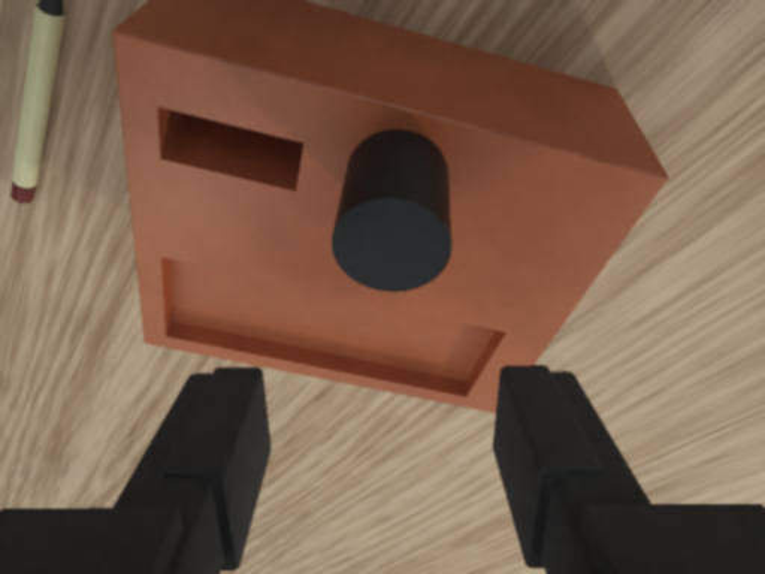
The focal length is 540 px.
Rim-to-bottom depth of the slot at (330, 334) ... 0.8 cm
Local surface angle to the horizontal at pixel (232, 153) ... 90°
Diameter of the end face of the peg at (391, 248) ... 2.8 cm
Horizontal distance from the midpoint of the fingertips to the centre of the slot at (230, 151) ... 5.0 cm
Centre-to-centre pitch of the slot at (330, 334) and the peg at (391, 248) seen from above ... 7.1 cm
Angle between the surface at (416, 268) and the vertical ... 90°
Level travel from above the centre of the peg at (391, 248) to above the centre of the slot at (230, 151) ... 4.6 cm
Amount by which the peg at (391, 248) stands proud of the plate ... 3.1 cm
